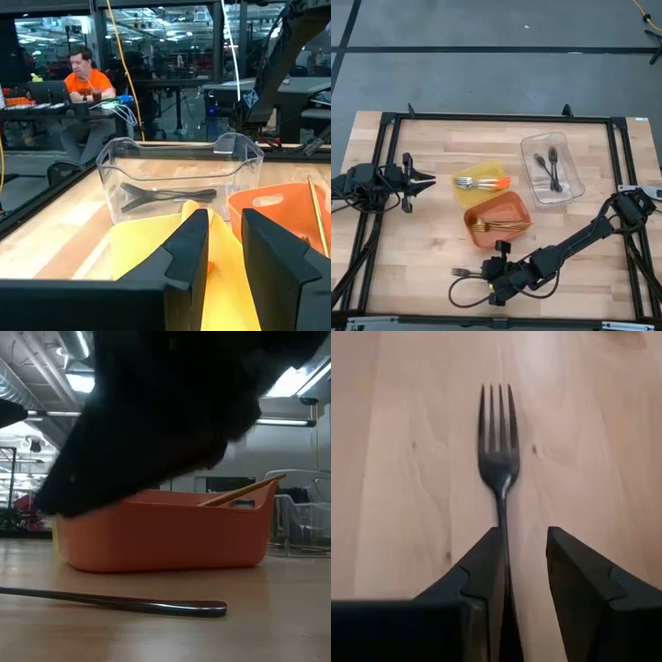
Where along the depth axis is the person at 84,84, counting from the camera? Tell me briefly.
I'd say 2544 mm.
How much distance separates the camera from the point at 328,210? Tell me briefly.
Roughly 372 mm.
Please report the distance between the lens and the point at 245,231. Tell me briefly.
The depth is 94 mm.
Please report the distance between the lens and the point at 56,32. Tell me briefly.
The depth is 3407 mm.
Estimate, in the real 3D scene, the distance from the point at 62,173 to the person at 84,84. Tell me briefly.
2035 mm
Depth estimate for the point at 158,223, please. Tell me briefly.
The camera is 359 mm from the point at 158,223.
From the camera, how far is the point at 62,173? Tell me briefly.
Somewhere near 681 mm.
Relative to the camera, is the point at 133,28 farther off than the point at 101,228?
yep
